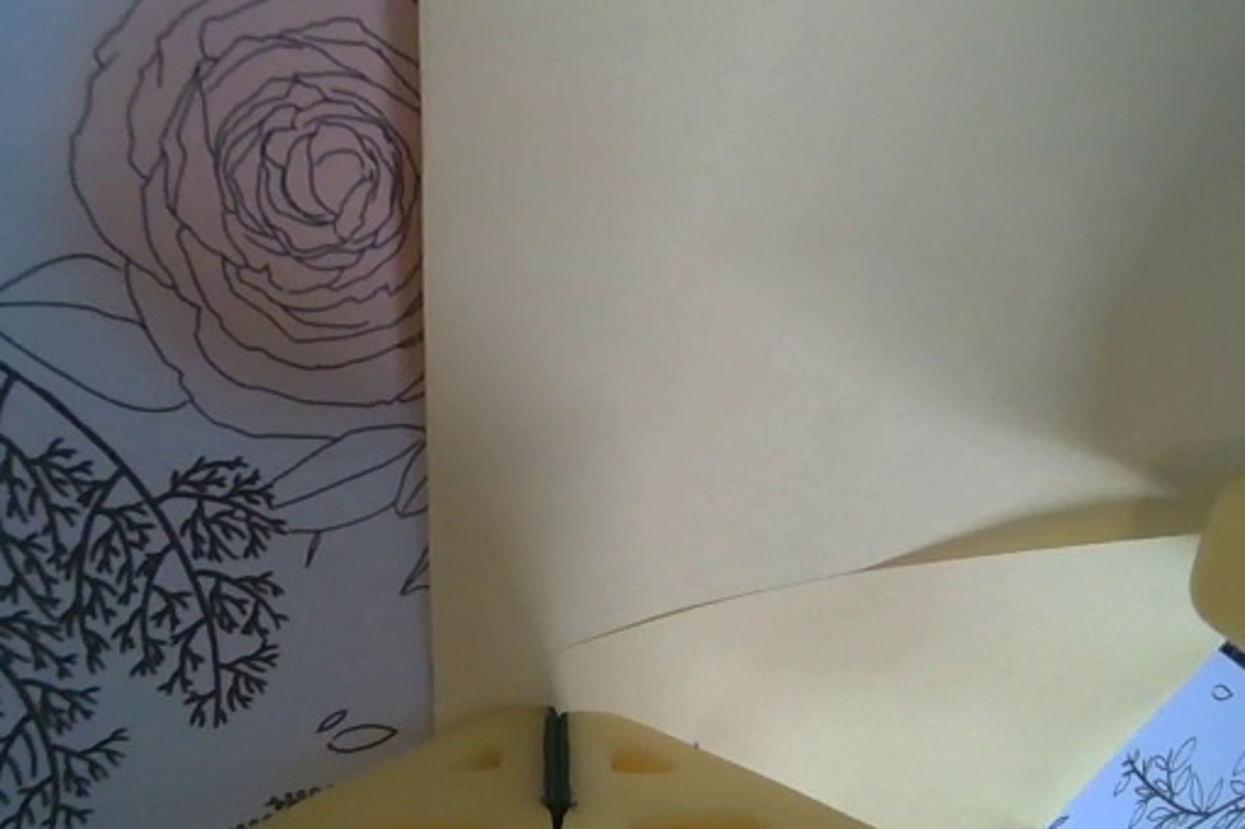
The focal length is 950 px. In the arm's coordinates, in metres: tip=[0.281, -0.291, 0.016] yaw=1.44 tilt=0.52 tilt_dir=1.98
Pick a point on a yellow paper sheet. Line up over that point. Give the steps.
Yellow paper sheet: at (846, 264)
Spot straight below the gripper: (545, 748)
Gap right in the picture ≈ 0.034 m
Gap up in the picture ≈ 0.048 m
Picture right, in the arm's axes = (cos(yaw), sin(yaw)) = (cos(1.44), sin(1.44)) = (0.130, 0.991)
Picture up, in the arm's axes = (-sin(yaw), cos(yaw)) = (-0.991, 0.130)
Move = gap right × picture right + gap up × picture up = 0.034 × (0.130, 0.991) + 0.048 × (-0.991, 0.130) = (-0.043, 0.040) m
New position = tip + move = (0.281, -0.291) + (-0.043, 0.040) = (0.238, -0.251) m
Distance to move = √((-0.043)² + 0.040²) = 0.059 m
Lined up before the move (within 0.02 m)? 0.059 ≥ 0.02, so no
